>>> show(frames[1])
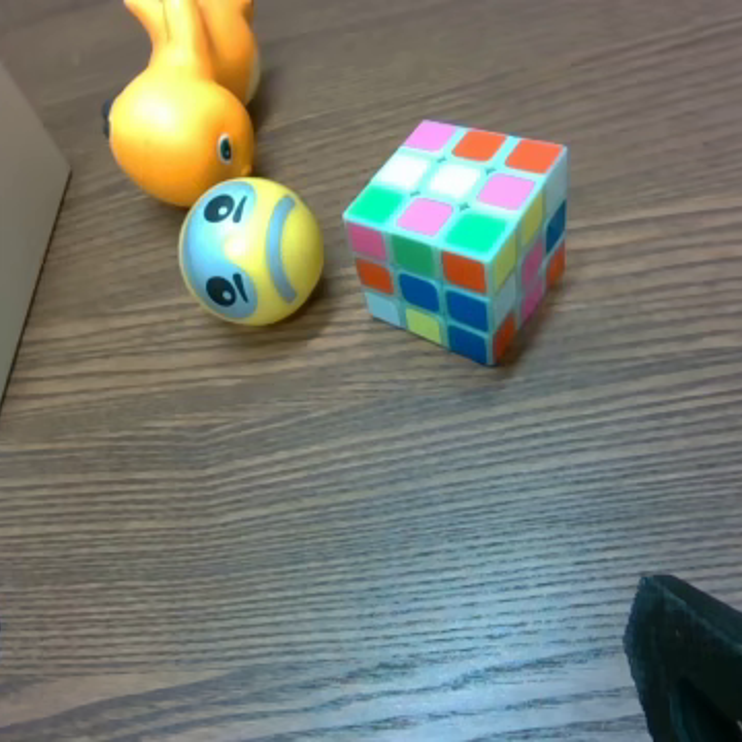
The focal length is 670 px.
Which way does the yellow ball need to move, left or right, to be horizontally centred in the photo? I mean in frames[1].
right
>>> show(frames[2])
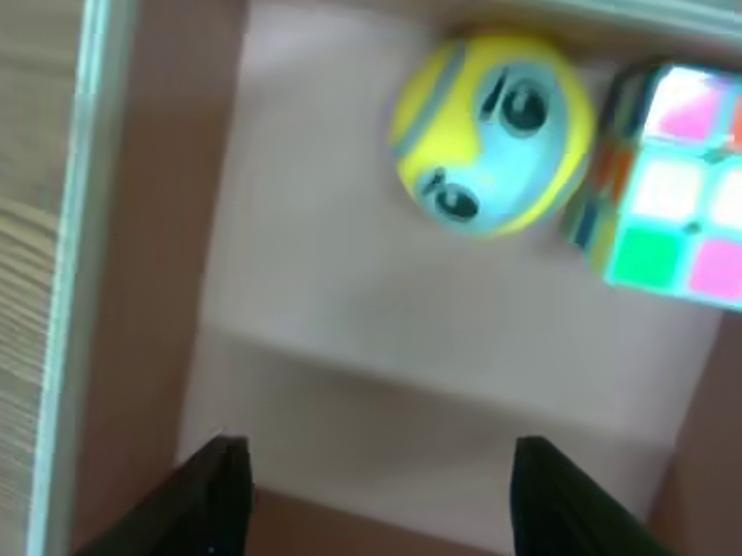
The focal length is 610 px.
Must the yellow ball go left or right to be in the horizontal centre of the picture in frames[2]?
left
